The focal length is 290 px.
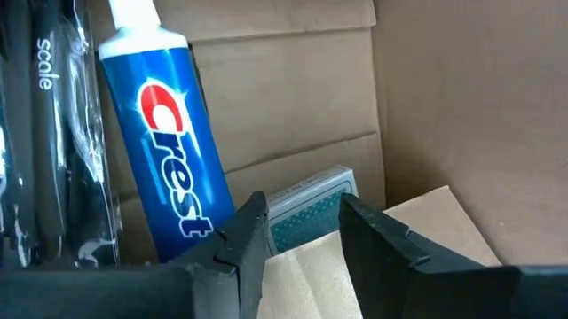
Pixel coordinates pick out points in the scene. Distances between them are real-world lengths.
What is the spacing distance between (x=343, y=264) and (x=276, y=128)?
0.289ft

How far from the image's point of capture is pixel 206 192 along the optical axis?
129mm

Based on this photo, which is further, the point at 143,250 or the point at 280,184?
the point at 280,184

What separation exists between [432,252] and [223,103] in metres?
0.131

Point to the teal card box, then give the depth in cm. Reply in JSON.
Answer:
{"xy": [305, 213], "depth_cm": 16.8}

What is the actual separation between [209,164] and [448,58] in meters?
0.135

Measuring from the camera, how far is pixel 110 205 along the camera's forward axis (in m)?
0.123

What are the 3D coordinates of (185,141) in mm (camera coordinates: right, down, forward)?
(-40, -7, 119)

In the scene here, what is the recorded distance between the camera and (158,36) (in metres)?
0.111

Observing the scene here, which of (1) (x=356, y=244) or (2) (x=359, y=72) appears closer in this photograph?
(1) (x=356, y=244)

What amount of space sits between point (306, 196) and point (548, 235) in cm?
11.4

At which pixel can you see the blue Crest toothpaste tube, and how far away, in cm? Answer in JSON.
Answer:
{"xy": [169, 159], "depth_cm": 11.9}

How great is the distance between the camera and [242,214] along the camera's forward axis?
0.082 metres

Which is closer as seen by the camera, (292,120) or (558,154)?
(558,154)

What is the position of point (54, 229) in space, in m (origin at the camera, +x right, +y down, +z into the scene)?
(-0.088, 0.028, 0.110)

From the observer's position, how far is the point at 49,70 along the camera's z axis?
0.108 metres

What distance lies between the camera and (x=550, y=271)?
35 millimetres

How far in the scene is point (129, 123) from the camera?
0.114 metres

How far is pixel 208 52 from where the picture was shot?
6.14 inches
